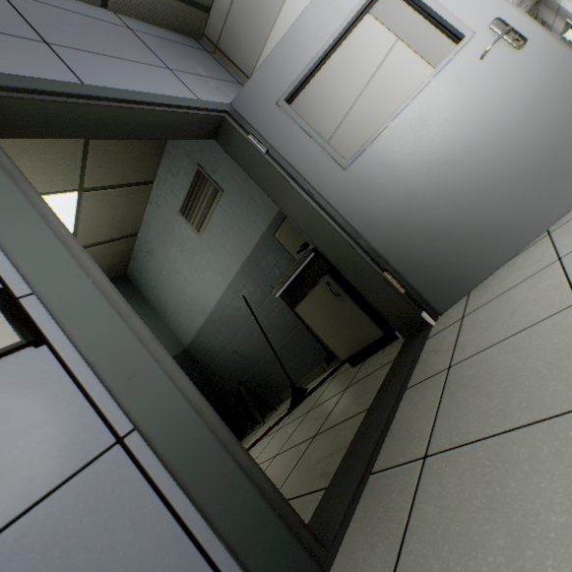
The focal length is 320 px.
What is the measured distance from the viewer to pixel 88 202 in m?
3.64

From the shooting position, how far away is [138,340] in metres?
0.95

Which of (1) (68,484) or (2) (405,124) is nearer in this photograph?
(1) (68,484)

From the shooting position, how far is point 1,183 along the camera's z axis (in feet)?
3.35

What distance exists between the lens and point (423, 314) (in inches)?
80.0

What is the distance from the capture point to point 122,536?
698 millimetres

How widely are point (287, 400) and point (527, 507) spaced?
12.1 ft

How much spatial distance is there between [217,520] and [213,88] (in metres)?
2.83

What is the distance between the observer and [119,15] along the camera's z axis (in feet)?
7.99

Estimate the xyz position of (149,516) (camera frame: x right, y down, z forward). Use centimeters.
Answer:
(-32, 54, 74)

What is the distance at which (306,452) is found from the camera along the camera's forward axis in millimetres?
1836

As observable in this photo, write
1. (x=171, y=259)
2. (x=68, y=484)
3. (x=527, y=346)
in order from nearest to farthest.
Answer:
1. (x=68, y=484)
2. (x=527, y=346)
3. (x=171, y=259)

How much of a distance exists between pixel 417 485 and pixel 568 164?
1.88 m

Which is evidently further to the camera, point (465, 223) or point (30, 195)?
point (465, 223)

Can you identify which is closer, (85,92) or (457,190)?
(85,92)

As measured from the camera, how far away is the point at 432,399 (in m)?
1.23

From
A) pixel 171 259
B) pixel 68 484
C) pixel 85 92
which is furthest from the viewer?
pixel 171 259

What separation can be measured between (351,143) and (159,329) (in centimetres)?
408

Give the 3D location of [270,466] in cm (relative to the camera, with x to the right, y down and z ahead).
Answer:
(-11, 124, 217)

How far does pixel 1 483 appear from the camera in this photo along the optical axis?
65 centimetres

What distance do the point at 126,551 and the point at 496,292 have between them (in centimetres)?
183

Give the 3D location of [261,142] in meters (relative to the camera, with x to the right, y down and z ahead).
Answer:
(-0.18, -1.03, 2.25)

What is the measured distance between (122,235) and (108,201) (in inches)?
31.1
